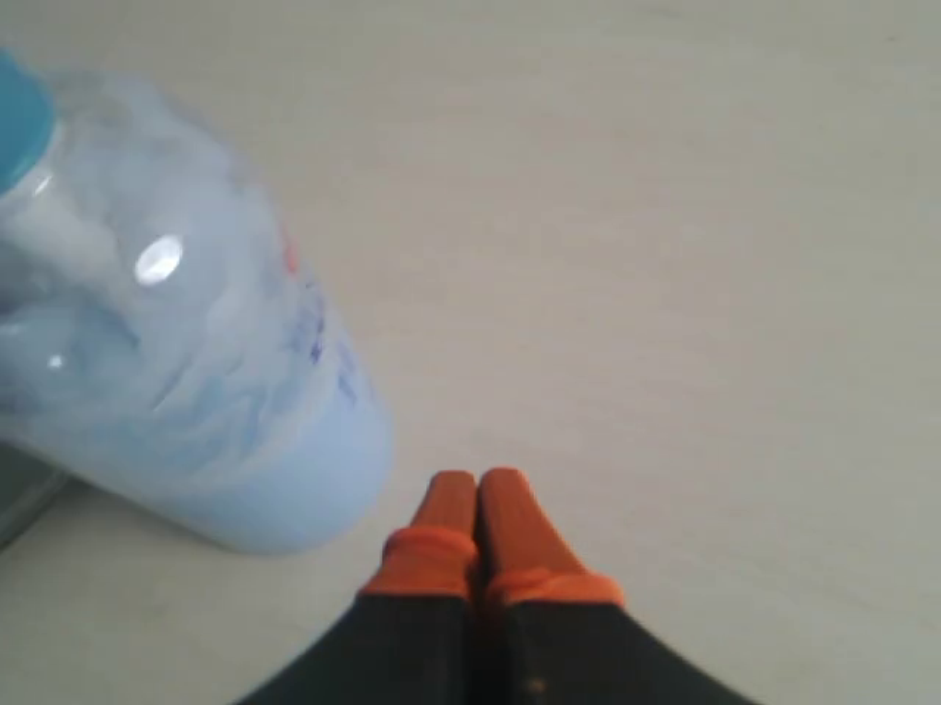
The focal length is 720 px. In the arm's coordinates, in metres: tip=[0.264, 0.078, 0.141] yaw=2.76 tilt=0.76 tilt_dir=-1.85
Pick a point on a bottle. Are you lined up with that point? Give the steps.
Bottle: at (181, 367)
Going straight down, the gripper lands at: (504, 586)
Offset right in the picture: about -0.068 m
Offset up in the picture: about 0.038 m
Picture right, in the arm's axes = (cos(yaw), sin(yaw)) = (cos(2.76), sin(2.76)) = (-0.928, 0.372)
Picture up, in the arm's axes = (-sin(yaw), cos(yaw)) = (-0.372, -0.928)
Move = offset right * picture right + offset up * picture up = -0.068 * (-0.928, 0.372) + 0.038 * (-0.372, -0.928) = (0.049, -0.061) m
Target = tip + move = (0.264, 0.078) + (0.049, -0.061) = (0.313, 0.017) m
Distance to move = sqrt(0.049^2 + (-0.061)^2) = 0.078 m
Lined up (within 0.02 m)? 0.078 >= 0.02, so no
